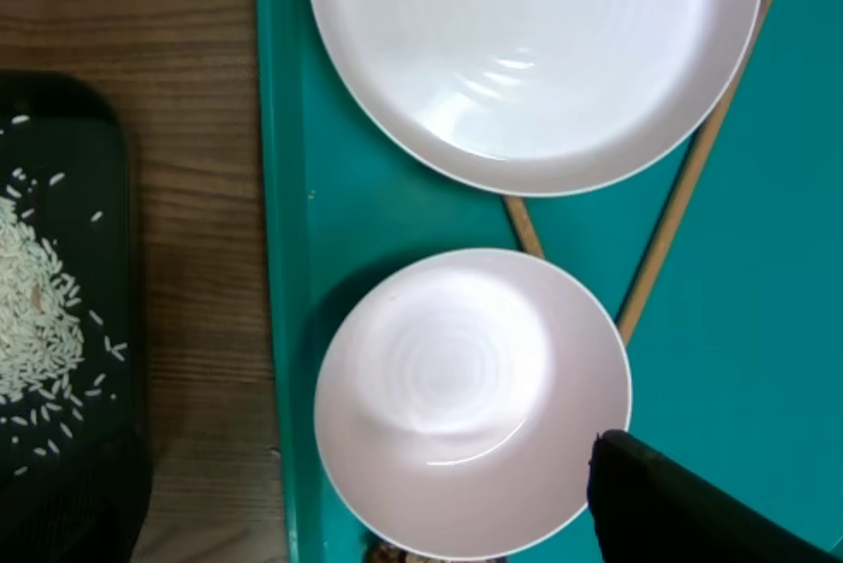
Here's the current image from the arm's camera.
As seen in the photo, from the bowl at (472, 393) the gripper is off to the left.
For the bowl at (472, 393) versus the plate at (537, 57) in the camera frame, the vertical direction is down.
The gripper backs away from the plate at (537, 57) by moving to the left.
